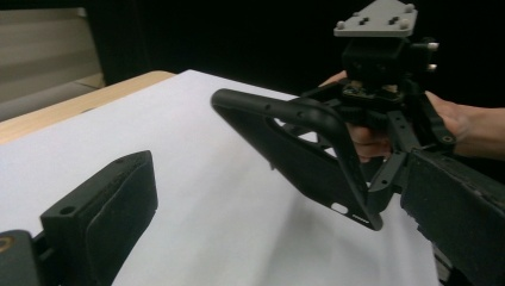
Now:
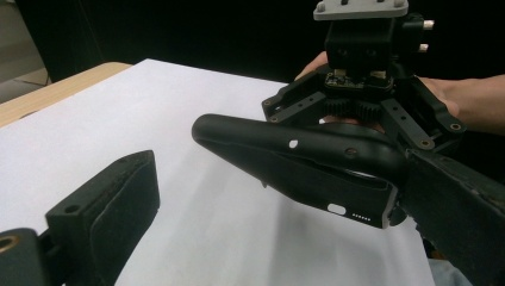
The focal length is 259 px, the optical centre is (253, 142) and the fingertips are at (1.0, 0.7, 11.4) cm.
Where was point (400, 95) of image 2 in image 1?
[411, 112]
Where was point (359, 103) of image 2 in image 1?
[368, 112]
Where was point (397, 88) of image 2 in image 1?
[408, 104]
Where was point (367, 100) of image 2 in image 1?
[376, 110]
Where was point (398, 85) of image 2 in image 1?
[409, 101]
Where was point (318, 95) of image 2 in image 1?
[334, 102]
